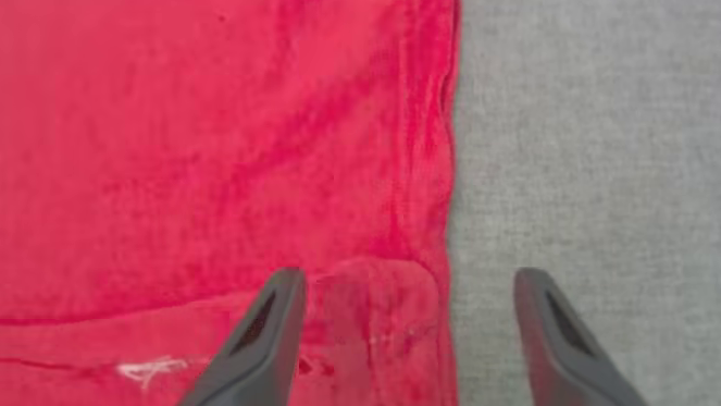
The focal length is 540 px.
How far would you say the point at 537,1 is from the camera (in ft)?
0.578

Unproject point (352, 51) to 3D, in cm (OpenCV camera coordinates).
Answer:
(-0.2, -4.7, 17.2)

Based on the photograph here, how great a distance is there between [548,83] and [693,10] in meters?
0.056

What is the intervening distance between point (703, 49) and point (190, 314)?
177 millimetres

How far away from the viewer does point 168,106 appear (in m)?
0.176

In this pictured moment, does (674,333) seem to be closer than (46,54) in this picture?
Yes

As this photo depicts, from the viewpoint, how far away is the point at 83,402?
151 mm

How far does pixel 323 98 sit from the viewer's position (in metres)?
0.168

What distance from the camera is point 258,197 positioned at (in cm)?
16.2

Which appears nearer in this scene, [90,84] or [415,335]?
[415,335]

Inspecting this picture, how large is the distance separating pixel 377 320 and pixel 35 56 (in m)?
0.146

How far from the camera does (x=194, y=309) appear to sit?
15.5 cm

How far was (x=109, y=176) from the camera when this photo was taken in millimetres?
170

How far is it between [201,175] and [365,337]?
0.229 ft

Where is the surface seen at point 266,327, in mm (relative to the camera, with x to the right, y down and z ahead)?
(-16, 21, 90)

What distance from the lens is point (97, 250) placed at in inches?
6.43

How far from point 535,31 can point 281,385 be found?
0.458 ft

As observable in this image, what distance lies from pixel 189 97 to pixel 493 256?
10.7 cm

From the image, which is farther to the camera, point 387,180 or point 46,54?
point 46,54

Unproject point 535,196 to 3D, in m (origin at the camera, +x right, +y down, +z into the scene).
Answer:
(0.052, -0.002, 0.154)

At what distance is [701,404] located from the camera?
13.3cm
